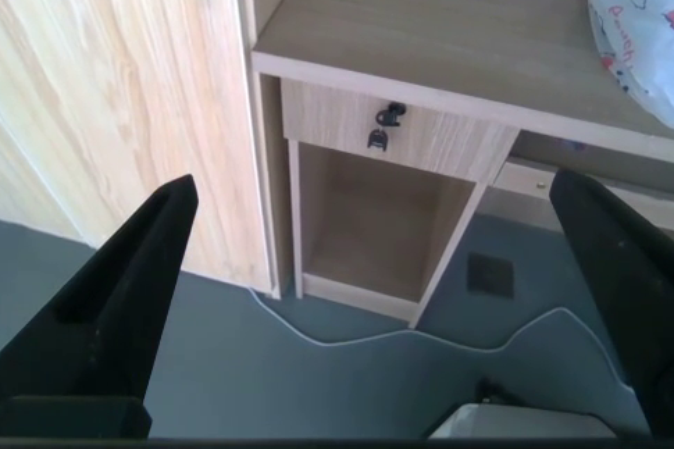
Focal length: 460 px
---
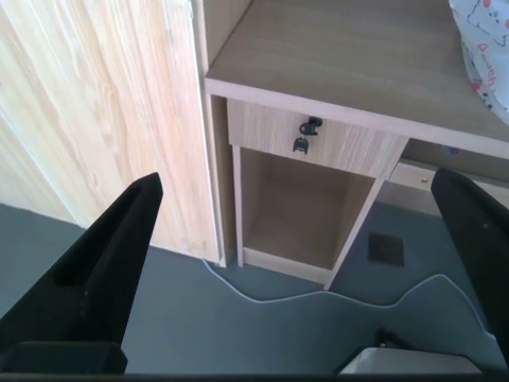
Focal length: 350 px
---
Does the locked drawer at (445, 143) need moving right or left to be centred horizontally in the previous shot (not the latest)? Left.
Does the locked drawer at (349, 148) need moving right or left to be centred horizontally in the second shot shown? Left.
